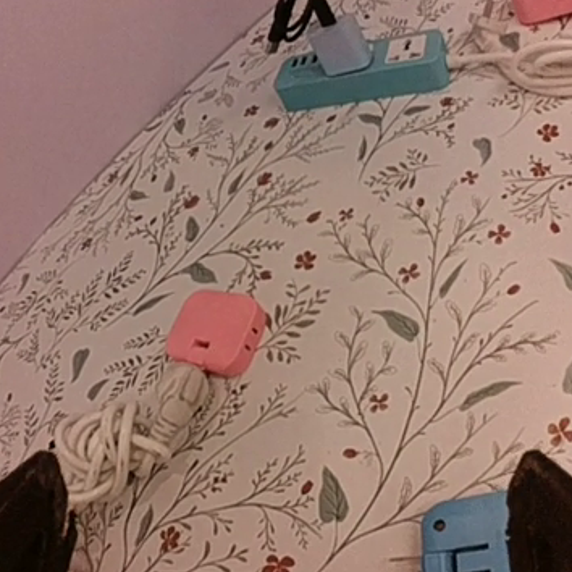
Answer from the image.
Input: Suppose the pink cube @ (x=217, y=328) and the blue power strip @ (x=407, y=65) switched positions. On which side of the blue power strip would the pink cube @ (x=217, y=328) then be, right or left?
[A] right [B] left
Output: A
Input: Rotate the picture 90 degrees clockwise: which edge, bottom or top, is the blue power strip now closer to?
[A] top [B] bottom
Output: B
Input: If rows were numbered upward starting from the bottom edge, which of the pink cube @ (x=217, y=328) or the blue power strip would be in a higher-numbered row?
[A] the pink cube [B] the blue power strip
Output: B
Input: A scanner reads this picture one horizontal line at a time, beginning with the bottom line. Which of the pink cube @ (x=217, y=328) or the blue power strip does it reach first?
[A] the blue power strip [B] the pink cube
Output: B
